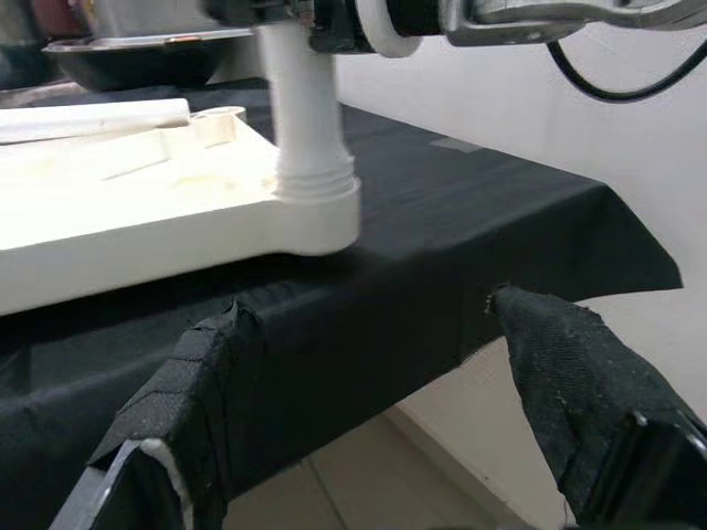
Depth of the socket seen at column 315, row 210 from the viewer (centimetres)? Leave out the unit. 25.4
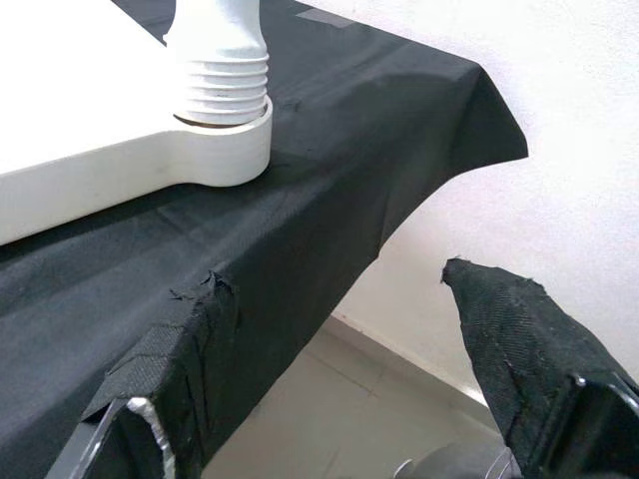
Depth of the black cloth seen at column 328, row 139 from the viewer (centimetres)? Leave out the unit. 28.8
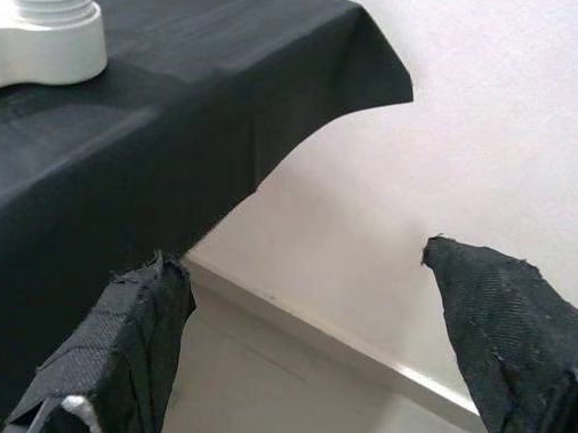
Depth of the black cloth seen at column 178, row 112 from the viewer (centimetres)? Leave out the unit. 26.8
